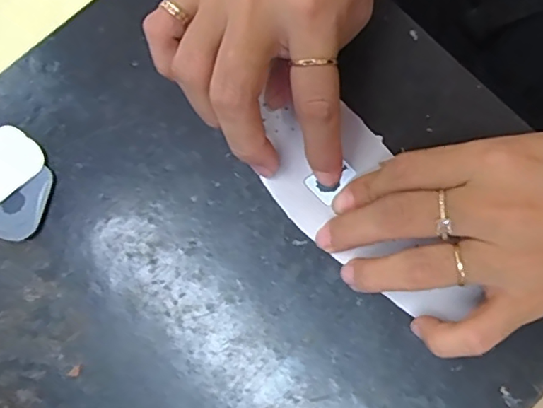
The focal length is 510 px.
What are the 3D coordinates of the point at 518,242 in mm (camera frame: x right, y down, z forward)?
(93, 14, 179)

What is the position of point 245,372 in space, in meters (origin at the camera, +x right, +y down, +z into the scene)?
(-0.010, 0.077, 0.236)

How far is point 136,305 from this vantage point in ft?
0.82

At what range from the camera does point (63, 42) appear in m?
0.29

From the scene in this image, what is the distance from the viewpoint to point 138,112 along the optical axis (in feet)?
0.90

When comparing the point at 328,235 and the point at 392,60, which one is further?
the point at 392,60

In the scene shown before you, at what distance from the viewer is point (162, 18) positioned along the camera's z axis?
0.24 meters

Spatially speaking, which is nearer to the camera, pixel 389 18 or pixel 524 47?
pixel 389 18

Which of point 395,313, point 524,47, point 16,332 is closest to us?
point 395,313

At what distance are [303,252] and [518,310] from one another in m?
0.10

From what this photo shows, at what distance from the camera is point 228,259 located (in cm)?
24.9

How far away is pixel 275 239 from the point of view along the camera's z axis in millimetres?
248

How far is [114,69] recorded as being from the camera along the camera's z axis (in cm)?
28.0

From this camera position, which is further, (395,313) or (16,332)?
(16,332)

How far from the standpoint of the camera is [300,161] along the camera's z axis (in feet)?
0.82

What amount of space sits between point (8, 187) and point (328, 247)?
15.8 centimetres

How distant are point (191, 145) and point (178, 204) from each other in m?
0.03

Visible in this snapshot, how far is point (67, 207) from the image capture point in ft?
0.88

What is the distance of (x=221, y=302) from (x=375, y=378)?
0.261 feet

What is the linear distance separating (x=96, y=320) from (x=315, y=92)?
0.14m

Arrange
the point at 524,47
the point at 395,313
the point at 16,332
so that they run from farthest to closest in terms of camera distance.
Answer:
the point at 524,47, the point at 16,332, the point at 395,313

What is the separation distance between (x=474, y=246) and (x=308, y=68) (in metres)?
0.10

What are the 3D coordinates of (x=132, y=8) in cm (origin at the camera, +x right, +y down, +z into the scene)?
(-6.9, -10.2, 28.6)
